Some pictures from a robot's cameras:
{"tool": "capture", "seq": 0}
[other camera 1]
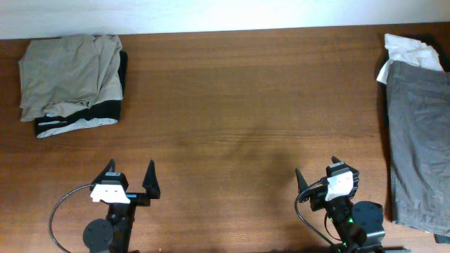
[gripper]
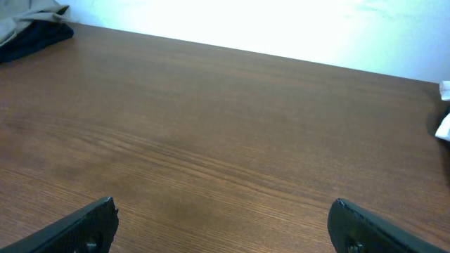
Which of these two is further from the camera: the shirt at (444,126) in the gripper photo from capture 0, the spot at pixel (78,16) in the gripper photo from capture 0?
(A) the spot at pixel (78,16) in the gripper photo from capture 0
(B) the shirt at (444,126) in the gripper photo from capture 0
A
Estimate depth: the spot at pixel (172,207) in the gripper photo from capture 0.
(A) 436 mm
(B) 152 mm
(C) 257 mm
C
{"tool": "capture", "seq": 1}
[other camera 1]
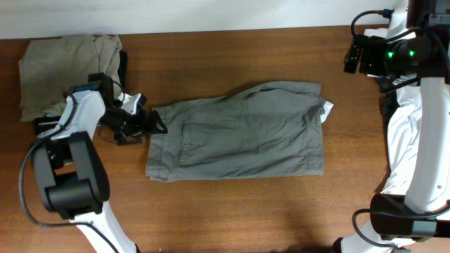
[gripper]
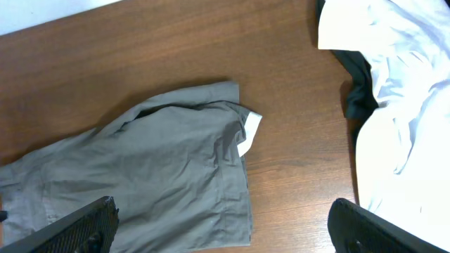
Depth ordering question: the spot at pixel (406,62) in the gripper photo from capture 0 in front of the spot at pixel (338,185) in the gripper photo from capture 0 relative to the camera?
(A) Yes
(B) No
B
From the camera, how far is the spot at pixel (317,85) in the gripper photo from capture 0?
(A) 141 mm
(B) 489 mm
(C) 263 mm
B
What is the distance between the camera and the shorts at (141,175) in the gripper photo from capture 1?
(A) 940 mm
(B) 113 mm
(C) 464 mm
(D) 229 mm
C
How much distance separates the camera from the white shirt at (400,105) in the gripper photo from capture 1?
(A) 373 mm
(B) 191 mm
A
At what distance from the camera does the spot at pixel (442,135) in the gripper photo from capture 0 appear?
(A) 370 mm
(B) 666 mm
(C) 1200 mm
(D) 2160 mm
A
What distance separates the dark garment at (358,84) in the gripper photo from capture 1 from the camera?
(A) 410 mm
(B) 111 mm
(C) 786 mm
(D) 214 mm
A
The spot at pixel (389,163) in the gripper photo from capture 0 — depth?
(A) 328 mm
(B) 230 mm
A
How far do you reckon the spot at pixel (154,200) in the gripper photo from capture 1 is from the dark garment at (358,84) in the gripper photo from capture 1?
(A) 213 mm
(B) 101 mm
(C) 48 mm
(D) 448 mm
D
